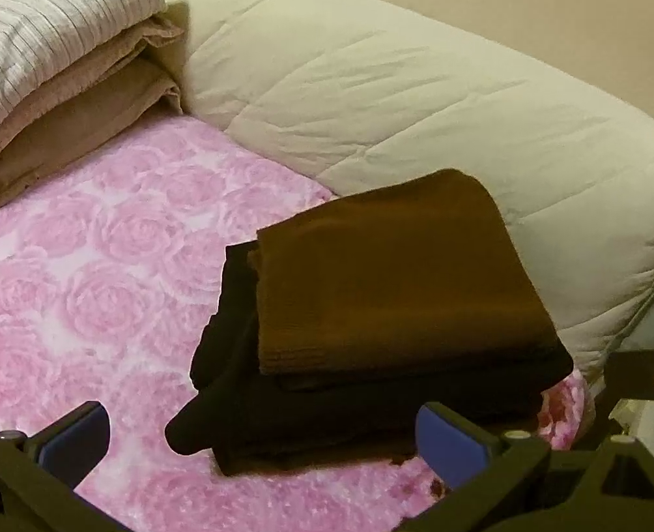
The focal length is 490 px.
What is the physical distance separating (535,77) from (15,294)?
0.647 meters

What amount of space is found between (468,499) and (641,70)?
599 mm

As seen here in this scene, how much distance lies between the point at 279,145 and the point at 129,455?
46.7 cm

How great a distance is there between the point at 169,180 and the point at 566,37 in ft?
1.882

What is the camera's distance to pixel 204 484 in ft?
1.171

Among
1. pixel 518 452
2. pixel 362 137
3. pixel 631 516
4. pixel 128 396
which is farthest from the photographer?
pixel 362 137

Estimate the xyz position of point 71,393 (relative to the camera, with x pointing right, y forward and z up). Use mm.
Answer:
(-243, 405, -122)

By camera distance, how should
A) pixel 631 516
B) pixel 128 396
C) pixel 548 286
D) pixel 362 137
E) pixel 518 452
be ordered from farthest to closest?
pixel 362 137
pixel 548 286
pixel 128 396
pixel 518 452
pixel 631 516

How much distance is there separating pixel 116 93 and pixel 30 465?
80.5cm

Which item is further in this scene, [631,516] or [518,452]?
[518,452]

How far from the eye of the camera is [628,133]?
427mm

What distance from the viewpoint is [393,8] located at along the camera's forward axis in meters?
0.589

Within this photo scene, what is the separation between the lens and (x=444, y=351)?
1.108 feet

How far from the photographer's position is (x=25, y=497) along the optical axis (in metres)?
0.062

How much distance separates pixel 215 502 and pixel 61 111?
0.643 m

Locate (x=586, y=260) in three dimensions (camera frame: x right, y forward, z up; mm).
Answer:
(277, 461, 8)

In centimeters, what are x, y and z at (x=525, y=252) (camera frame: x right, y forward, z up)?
(21.6, 49.4, 1.6)

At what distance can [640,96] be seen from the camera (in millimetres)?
476

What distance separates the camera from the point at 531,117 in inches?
18.58

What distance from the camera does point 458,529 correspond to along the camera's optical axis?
6.4 centimetres

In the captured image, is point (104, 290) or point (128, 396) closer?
point (128, 396)

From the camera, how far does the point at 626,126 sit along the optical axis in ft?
1.417

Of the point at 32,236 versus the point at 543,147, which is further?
the point at 32,236
